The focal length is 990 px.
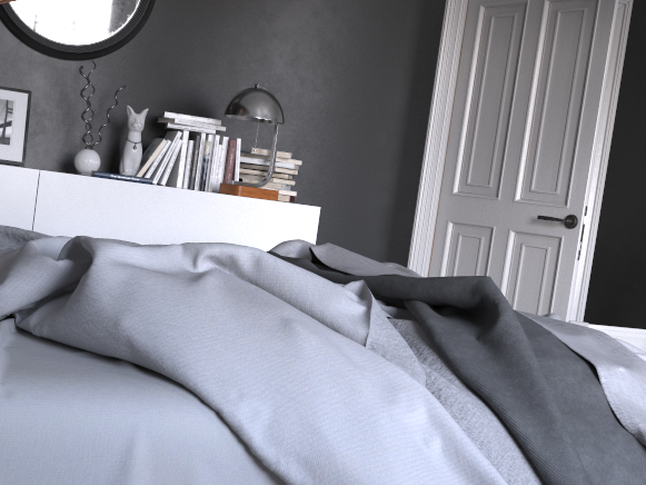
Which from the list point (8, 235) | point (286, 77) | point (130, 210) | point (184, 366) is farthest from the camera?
point (286, 77)

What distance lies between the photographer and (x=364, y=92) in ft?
19.6

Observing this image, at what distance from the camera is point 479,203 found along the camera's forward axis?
6000 mm

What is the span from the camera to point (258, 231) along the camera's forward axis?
16.7 ft

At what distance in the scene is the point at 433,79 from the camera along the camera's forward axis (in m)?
6.16

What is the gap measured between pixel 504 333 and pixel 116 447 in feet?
2.74

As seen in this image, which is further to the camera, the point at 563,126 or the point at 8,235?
the point at 563,126

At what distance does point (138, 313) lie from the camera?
1776mm

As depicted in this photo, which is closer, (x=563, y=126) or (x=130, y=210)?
(x=130, y=210)

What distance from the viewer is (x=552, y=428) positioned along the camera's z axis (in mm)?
1843

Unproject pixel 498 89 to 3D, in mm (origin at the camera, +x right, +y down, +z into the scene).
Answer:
(1049, -917, 5985)

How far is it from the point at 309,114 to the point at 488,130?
109 centimetres

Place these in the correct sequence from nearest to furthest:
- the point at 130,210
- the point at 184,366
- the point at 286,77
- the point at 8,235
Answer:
the point at 184,366 → the point at 8,235 → the point at 130,210 → the point at 286,77

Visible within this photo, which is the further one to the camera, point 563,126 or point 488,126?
point 488,126

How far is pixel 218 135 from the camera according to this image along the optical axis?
18.5ft

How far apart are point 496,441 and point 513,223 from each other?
406cm

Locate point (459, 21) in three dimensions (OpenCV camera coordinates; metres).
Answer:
(0.85, -1.37, 6.18)

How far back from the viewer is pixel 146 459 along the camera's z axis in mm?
1628

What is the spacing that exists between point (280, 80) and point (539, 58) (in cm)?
150

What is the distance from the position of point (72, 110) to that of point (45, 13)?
0.53 meters

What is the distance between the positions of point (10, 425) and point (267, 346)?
1.58 ft

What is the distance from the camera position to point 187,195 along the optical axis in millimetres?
4916

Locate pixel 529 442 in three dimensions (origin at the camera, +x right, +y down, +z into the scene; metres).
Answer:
(0.38, 0.36, 1.82)
